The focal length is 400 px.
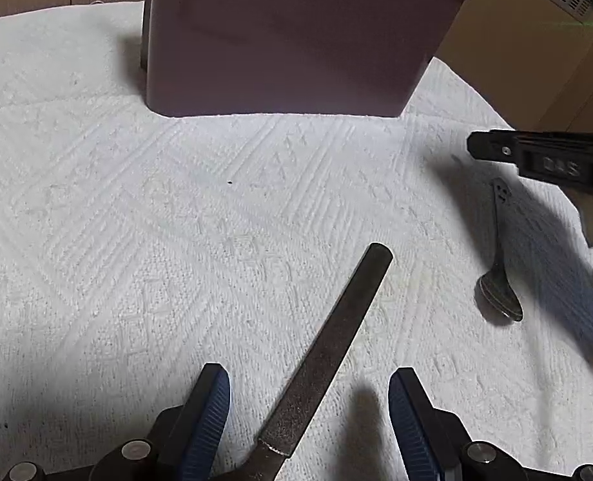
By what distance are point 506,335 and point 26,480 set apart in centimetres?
19.6

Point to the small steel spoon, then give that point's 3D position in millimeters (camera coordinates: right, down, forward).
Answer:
(497, 261), at (113, 10, 202)

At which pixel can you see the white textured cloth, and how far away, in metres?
(48, 235), 0.137 metres

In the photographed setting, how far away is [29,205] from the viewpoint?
142mm

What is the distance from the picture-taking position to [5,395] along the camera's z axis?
0.314ft

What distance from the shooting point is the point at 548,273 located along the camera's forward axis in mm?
213

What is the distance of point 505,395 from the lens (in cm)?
14.8

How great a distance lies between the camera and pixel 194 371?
4.81 inches

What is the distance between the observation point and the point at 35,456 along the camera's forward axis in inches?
3.46

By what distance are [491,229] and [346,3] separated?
6.09 inches

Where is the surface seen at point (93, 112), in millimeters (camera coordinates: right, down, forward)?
(-111, -72, 190)

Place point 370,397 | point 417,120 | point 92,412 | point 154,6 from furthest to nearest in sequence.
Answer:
point 417,120 → point 154,6 → point 370,397 → point 92,412

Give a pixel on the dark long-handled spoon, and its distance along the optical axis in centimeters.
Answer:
[300,416], 12.1 centimeters

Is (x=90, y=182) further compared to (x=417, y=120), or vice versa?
(x=417, y=120)

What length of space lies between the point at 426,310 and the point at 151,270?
11.6cm

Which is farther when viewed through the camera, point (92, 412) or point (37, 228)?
point (37, 228)

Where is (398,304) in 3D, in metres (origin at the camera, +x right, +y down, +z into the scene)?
(0.043, 0.027, 0.164)

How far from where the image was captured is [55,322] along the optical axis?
11.7cm

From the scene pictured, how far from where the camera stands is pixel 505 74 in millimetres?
574

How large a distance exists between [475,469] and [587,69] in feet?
2.817

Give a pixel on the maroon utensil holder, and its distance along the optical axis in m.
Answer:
[287, 36], 0.189 m
